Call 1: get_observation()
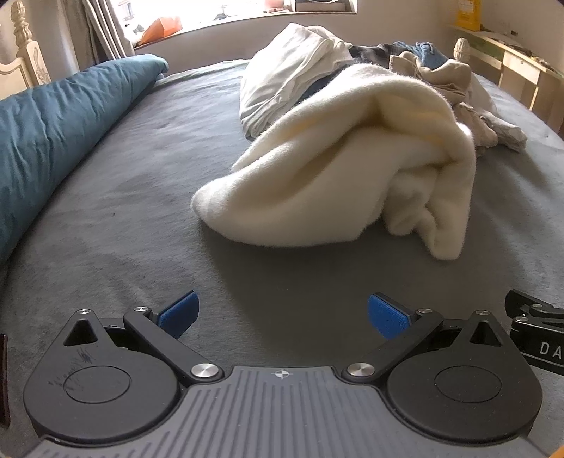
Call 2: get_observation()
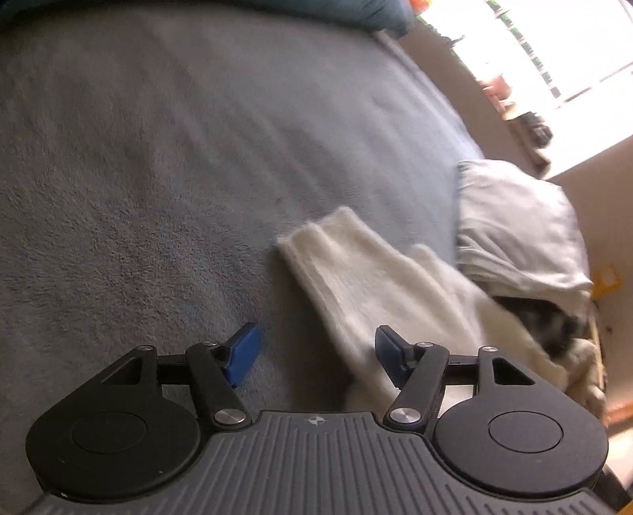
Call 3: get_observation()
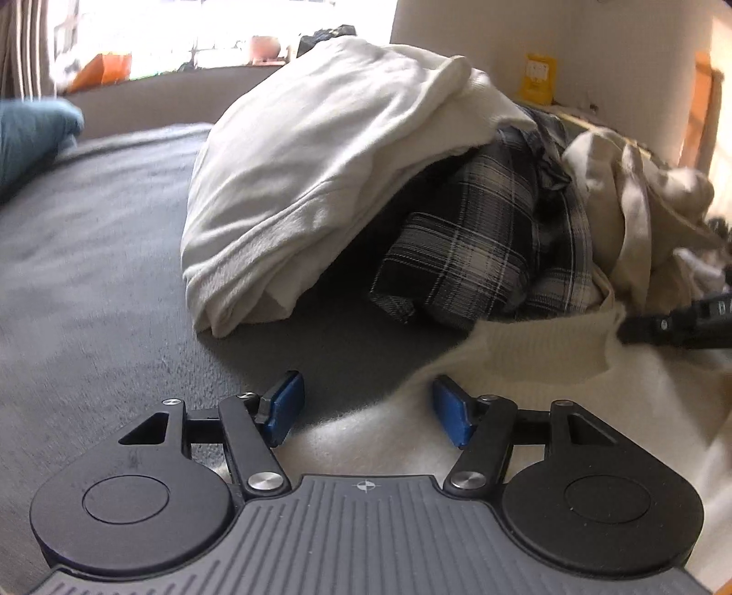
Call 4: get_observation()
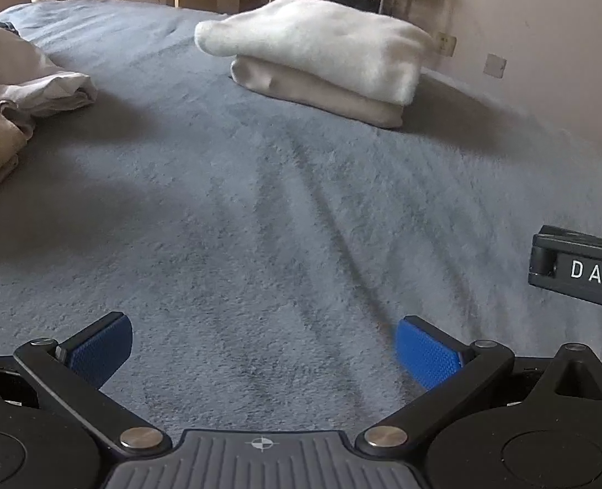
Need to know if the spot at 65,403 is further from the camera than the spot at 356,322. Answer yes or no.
no
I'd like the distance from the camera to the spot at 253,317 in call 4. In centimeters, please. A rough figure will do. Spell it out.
thirty-one centimetres
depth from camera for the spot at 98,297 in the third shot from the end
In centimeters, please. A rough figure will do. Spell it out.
ten centimetres
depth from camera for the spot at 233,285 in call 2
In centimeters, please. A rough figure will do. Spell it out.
fifteen centimetres
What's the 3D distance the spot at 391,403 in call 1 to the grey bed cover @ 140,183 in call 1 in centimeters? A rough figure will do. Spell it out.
forty-six centimetres
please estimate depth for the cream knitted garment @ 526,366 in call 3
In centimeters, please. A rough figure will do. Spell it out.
seventeen centimetres
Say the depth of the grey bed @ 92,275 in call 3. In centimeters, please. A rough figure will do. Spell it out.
twenty-one centimetres
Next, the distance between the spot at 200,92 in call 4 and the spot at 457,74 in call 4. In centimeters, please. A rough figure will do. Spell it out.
one hundred forty-one centimetres
